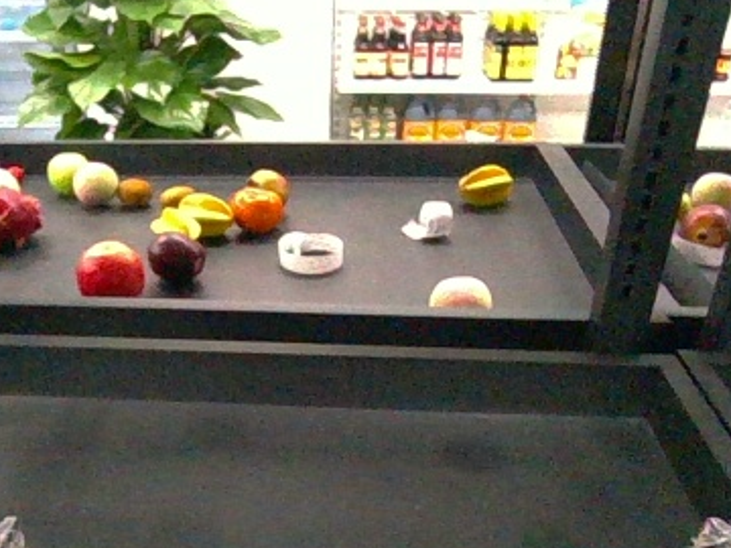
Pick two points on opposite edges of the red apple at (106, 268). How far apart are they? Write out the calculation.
Actual size ~ 9.1 cm
Opposite edges: (76, 268), (143, 268)
Apparent size = 143 - 76 = 67 px
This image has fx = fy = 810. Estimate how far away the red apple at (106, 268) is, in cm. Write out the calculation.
Depth = focal length * actual size / apparent size = 810 * 9.1 / 67 = 110.0 cm
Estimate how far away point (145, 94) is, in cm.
225.1
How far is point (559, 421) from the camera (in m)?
0.88
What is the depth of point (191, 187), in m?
1.53
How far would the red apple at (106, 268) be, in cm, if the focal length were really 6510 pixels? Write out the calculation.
Depth = focal length * actual size / apparent size = 6510 * 9.1 / 67 = 884.2 cm
